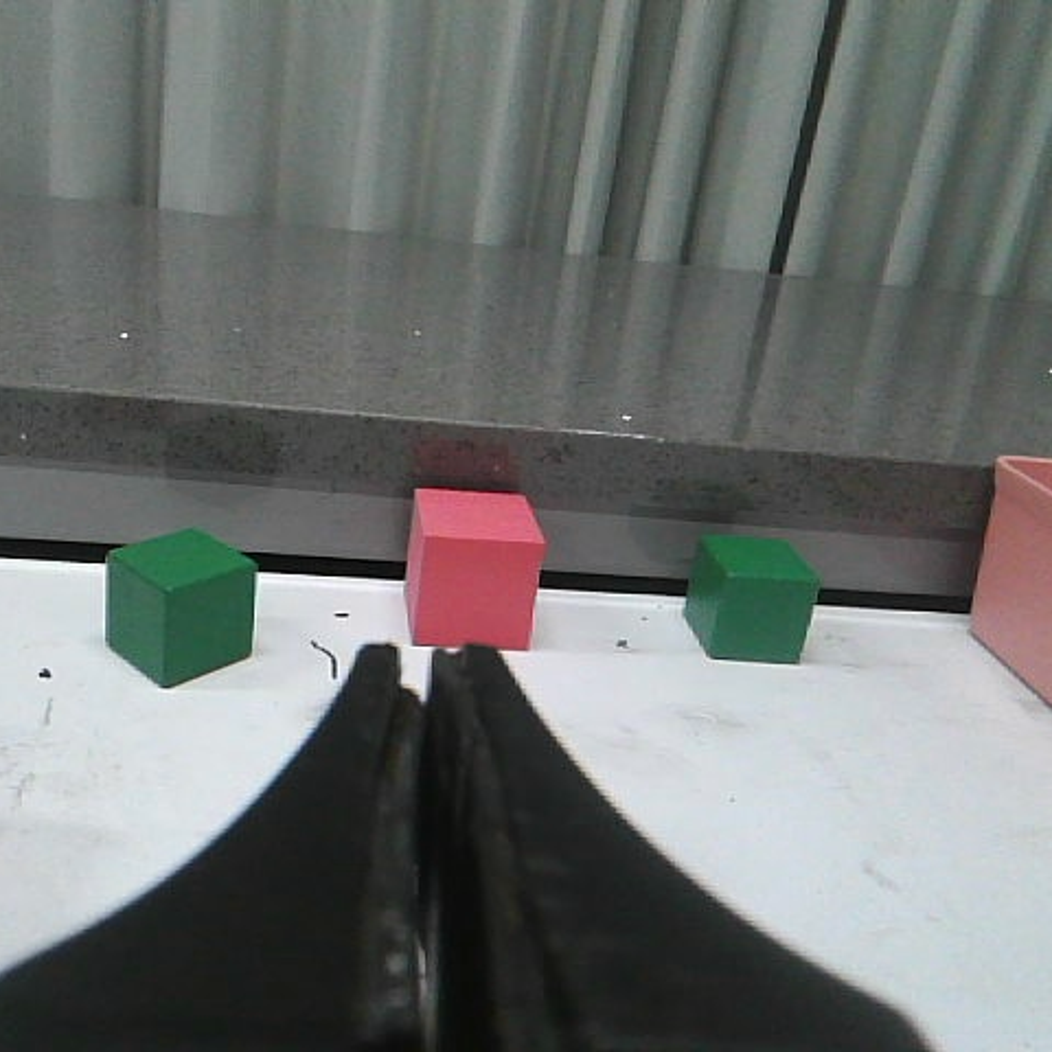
[request] Do you think the green cube at (x=183, y=590) is narrow enough for the gripper fingers if they open to 0.12 m?
A. Yes B. No
[reply] A
[request] Should the green cube at (x=183, y=590) be moved right or left so that it lands in the horizontal middle of the photo?
A. right B. left
[reply] A
